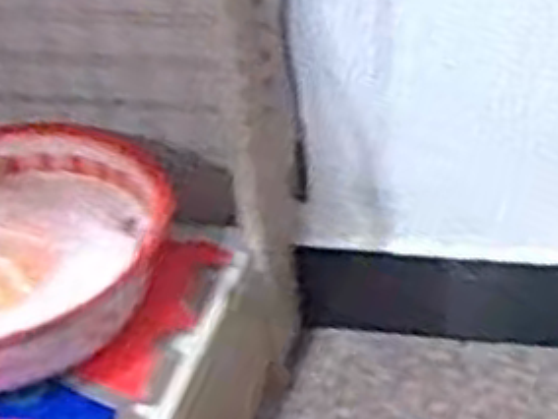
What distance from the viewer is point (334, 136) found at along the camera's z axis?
1.38m

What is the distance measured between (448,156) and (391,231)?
10.9cm

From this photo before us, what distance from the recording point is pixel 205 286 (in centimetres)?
131.1

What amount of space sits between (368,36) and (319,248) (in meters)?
0.25

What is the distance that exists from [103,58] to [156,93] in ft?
0.23

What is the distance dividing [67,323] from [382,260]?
39.0 centimetres

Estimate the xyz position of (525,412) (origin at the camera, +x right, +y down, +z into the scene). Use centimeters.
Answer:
(25.7, 21.1, 139.2)

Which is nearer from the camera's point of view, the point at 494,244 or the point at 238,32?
the point at 238,32

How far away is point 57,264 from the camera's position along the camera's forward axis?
1301 millimetres

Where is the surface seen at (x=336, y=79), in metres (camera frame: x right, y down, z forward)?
(0.058, -0.130, 1.345)

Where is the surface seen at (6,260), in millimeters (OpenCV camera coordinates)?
(-257, 48, 1296)

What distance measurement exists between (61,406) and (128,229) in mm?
195

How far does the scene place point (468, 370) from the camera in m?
1.45

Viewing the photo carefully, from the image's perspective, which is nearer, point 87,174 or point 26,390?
point 26,390

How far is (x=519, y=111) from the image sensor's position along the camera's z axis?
4.444 feet

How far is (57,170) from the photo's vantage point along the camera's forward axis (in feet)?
4.69

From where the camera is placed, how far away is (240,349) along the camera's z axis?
4.605 feet

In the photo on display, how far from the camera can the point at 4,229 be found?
1335 millimetres

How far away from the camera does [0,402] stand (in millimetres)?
1245

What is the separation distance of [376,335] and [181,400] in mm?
356

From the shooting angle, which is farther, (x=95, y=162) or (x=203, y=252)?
(x=95, y=162)
